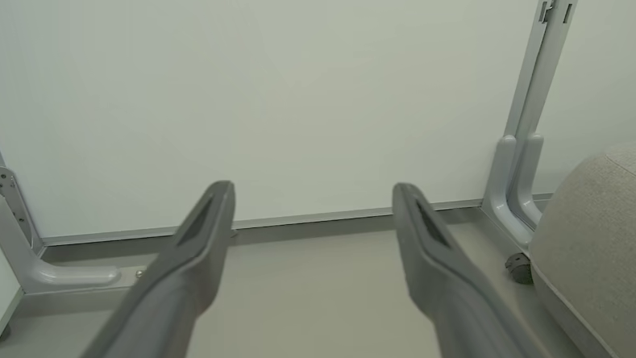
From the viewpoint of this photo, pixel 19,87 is 59.4cm away.
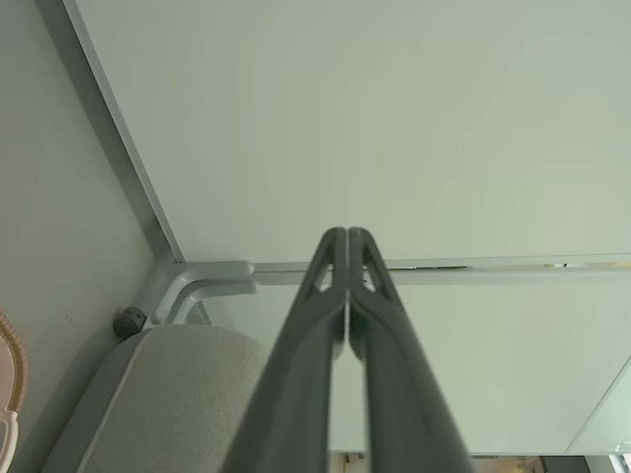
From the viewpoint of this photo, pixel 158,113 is 70.1cm away.
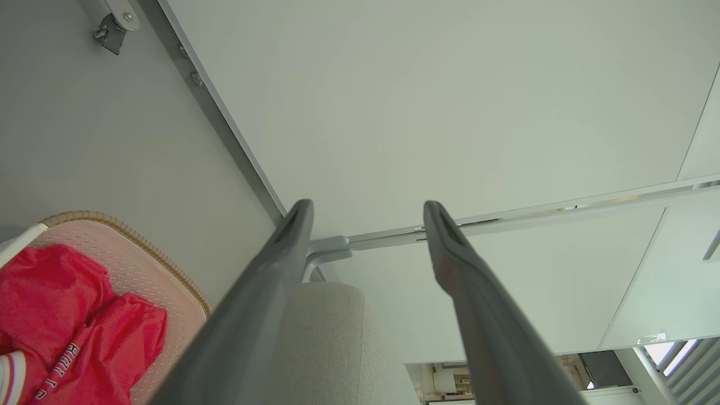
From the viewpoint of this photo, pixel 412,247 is 95.6cm away.
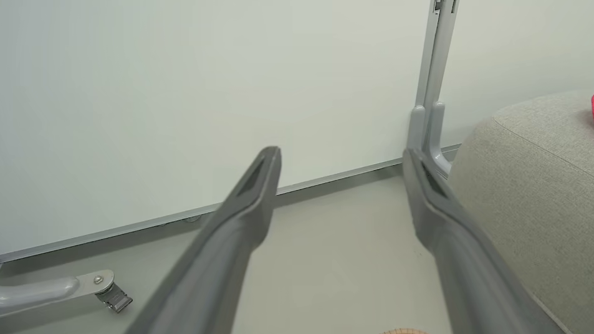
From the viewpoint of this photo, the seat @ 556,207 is 38.9cm away.
